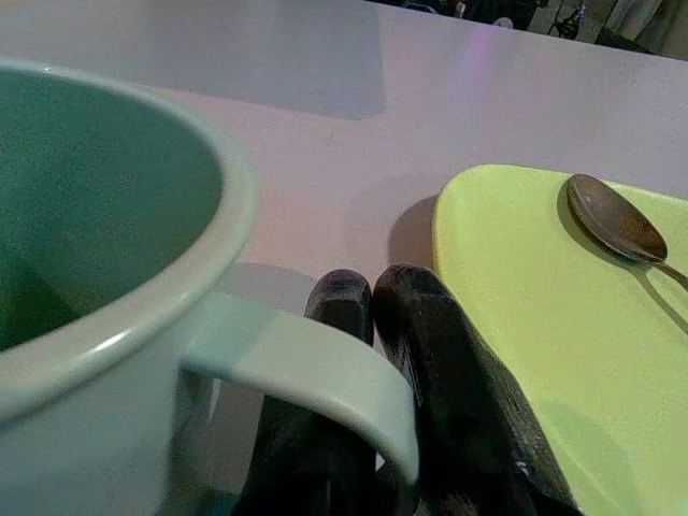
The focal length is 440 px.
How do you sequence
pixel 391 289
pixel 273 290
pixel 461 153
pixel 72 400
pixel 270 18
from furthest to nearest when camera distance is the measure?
pixel 270 18
pixel 461 153
pixel 273 290
pixel 391 289
pixel 72 400

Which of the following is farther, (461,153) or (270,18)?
(270,18)

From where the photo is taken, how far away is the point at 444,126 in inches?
11.29

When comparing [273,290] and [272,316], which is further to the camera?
[273,290]

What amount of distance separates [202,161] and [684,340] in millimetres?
188

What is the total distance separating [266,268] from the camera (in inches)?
6.46

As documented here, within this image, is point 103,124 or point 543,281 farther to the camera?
point 543,281

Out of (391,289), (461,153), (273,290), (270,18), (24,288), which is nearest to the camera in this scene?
(391,289)

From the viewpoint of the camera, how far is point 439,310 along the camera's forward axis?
0.075 metres

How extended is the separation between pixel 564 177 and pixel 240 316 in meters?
0.210

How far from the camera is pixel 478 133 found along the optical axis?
28.6 centimetres

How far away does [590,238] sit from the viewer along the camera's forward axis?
0.201 m

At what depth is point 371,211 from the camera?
0.658ft

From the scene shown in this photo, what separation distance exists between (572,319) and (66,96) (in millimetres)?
172

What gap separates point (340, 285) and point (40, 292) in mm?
86

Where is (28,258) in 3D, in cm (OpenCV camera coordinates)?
(-8.3, 0.1, 11.3)

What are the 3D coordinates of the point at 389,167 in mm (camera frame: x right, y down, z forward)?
(24, -47, 234)

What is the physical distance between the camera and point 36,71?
8.8 centimetres

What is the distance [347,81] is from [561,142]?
0.159 metres

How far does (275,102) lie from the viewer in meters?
0.278

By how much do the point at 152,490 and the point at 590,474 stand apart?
110mm

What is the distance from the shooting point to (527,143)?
28.4 cm

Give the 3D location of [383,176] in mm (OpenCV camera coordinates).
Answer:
(20, -40, 225)
